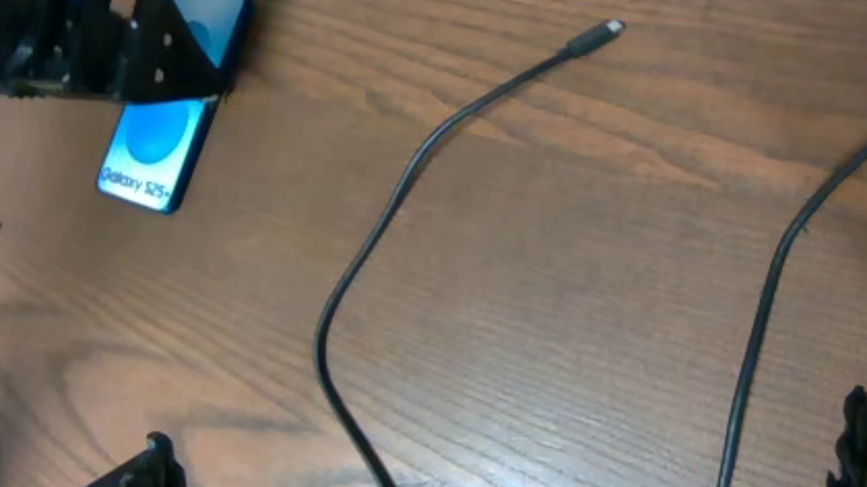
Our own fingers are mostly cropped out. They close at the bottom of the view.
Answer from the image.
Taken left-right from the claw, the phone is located 22.0 cm to the left.
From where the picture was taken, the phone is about 43.9 cm away.
